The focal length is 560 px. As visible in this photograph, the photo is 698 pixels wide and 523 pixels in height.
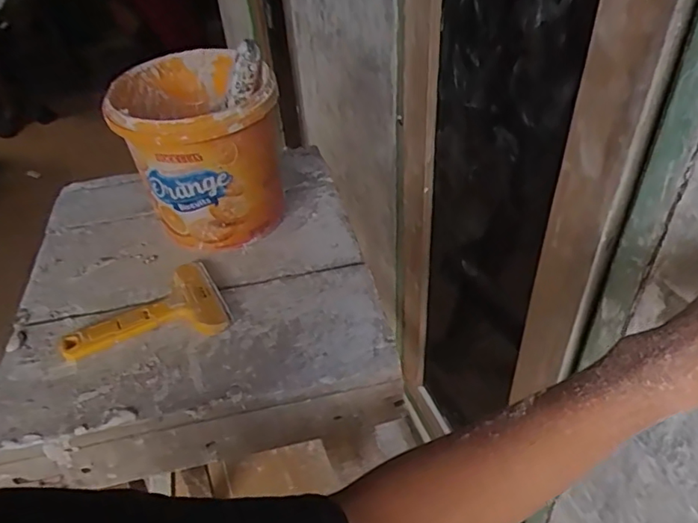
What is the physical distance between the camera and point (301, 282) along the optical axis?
55.8 cm

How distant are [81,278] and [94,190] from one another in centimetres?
14.8

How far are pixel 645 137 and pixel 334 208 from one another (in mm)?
331

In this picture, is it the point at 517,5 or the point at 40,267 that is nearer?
the point at 517,5

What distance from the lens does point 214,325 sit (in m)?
0.507

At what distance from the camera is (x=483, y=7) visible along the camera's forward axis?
573mm

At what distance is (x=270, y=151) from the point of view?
0.546 meters

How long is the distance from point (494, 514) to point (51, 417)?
347 mm

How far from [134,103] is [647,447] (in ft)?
1.986

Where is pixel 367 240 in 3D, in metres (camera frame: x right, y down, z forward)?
(0.035, -0.039, 1.071)

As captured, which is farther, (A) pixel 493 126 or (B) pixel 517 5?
(A) pixel 493 126

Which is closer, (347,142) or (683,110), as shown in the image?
(683,110)

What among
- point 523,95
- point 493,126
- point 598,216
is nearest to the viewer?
point 598,216

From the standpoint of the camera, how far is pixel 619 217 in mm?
469

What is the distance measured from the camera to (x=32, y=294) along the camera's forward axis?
0.551 metres

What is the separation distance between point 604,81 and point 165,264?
438 mm

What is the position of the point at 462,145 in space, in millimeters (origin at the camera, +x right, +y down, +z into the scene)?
(144, -147, 703)

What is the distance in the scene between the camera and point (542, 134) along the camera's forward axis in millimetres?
544

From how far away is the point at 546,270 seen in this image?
0.573 m

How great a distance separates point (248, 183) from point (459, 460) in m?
0.335

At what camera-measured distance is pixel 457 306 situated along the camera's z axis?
111.9 cm

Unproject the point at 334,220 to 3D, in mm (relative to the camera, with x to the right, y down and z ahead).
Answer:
(-16, -46, 623)

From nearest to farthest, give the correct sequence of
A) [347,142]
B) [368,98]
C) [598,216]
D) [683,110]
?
[683,110]
[598,216]
[368,98]
[347,142]
